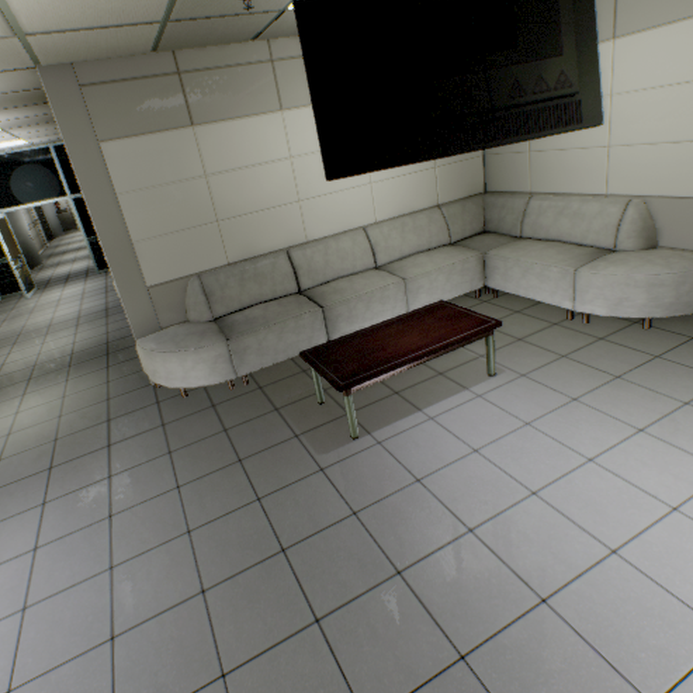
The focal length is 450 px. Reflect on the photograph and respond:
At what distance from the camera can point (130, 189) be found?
14.2 ft

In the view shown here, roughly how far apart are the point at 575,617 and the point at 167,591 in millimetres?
2145

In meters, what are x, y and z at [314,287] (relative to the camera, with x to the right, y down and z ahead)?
(-0.41, -0.73, 5.36)

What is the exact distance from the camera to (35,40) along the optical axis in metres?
2.97

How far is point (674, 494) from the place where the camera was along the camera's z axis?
2.82m

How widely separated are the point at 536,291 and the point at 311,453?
318cm

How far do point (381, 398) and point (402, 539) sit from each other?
1.52 m

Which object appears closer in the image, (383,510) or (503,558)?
(503,558)

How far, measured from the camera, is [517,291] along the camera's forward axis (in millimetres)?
5375

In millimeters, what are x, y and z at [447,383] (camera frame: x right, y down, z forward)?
(903, 315, 4210)

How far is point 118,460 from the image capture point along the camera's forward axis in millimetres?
3868

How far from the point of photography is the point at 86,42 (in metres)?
3.28

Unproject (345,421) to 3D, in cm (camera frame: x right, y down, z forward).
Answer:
(-3, 62, 391)

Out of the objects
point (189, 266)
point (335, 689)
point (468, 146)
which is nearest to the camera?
point (335, 689)

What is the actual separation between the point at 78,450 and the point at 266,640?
2776mm

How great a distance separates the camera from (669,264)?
4.26 meters

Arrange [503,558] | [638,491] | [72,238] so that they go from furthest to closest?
[72,238] → [638,491] → [503,558]

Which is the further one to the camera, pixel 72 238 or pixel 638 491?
pixel 72 238

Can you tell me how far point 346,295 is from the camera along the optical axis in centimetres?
495

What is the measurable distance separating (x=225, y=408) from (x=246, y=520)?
152cm

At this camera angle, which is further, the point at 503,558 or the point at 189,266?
the point at 189,266

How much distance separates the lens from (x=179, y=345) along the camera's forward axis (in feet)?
14.4

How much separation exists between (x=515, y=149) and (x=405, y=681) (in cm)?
575
